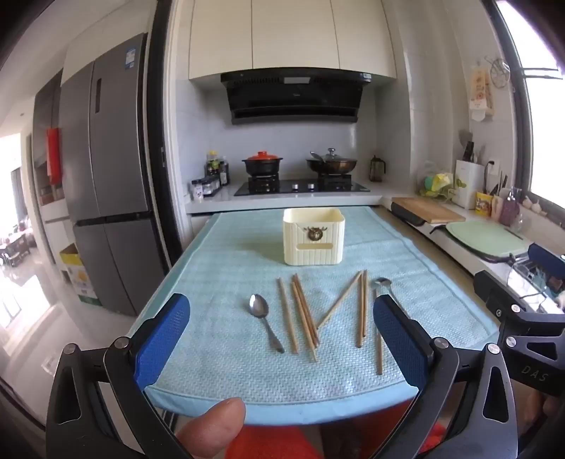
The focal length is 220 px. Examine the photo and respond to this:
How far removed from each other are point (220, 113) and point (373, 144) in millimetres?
1187

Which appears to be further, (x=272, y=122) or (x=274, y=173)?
(x=272, y=122)

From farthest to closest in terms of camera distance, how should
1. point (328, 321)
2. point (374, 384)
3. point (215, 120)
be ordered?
point (215, 120) > point (328, 321) > point (374, 384)

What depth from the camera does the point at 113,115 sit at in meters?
0.796

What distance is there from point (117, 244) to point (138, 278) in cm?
26.2

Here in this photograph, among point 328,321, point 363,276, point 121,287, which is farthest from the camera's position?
point 121,287

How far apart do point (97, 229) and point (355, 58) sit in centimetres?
193.4

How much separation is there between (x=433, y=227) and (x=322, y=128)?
3.744 feet

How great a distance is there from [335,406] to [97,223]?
151.5cm

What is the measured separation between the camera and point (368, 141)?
148.5cm

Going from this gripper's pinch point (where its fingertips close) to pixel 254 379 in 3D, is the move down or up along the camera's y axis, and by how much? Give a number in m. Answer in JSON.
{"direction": "down", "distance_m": 0.189}

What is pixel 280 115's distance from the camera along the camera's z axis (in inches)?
52.42

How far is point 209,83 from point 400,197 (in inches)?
52.50

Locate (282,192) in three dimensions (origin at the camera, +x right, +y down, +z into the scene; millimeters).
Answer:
(9, -226, 1175)

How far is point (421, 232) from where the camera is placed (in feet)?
2.335

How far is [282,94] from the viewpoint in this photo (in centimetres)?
120.2

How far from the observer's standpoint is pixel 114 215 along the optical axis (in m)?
1.019

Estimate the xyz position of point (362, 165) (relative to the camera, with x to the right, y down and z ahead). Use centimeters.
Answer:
(63.9, -53.1, 155.7)

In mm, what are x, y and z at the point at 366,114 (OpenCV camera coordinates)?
(662, -919, 1405)

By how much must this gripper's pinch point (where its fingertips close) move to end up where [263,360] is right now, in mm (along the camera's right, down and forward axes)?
(-28, 174, 186)

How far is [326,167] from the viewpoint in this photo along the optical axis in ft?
3.926

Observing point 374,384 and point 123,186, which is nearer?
point 374,384

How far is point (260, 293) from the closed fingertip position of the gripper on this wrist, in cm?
37.6

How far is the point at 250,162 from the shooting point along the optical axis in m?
1.236

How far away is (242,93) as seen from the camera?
1.175 metres

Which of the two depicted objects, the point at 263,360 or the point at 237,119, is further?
the point at 237,119

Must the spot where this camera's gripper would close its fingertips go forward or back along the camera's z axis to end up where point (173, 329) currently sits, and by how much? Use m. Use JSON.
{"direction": "back", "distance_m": 0.041}
